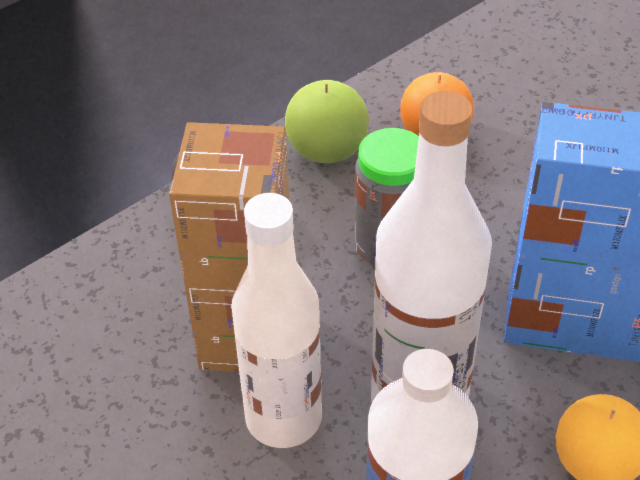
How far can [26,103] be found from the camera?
7.977ft

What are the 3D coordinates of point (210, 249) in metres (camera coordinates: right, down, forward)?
(-0.077, 0.007, 0.766)

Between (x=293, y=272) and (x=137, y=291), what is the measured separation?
265 millimetres

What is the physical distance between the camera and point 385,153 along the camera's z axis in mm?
874

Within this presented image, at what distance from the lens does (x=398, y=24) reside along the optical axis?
2.60m

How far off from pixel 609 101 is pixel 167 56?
5.281 feet

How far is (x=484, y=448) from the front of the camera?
32.49 inches

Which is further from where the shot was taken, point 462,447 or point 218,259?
point 218,259

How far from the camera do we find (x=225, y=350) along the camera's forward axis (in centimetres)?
85.5

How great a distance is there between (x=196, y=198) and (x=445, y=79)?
37.2cm

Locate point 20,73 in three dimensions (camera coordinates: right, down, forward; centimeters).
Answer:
(-68.8, -38.3, 250.2)

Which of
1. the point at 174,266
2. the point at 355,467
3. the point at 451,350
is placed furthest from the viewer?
the point at 174,266

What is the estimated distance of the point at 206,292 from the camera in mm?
802

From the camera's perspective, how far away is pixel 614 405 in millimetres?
777

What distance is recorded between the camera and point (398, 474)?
68.1 centimetres

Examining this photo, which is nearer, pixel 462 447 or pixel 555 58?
pixel 462 447

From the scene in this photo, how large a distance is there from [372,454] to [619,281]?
245mm
